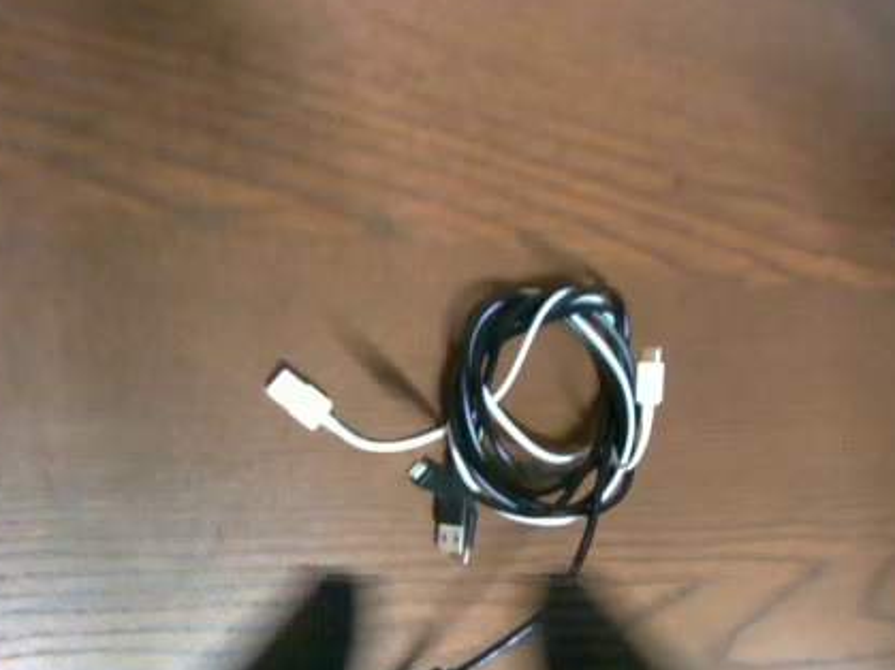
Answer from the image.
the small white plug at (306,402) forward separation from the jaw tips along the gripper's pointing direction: 0.192 m
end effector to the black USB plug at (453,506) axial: 0.188 m
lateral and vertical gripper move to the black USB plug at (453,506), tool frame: right by 0.001 m / down by 0.130 m
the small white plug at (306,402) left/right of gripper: left
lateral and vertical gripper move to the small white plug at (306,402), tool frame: left by 0.063 m / down by 0.077 m
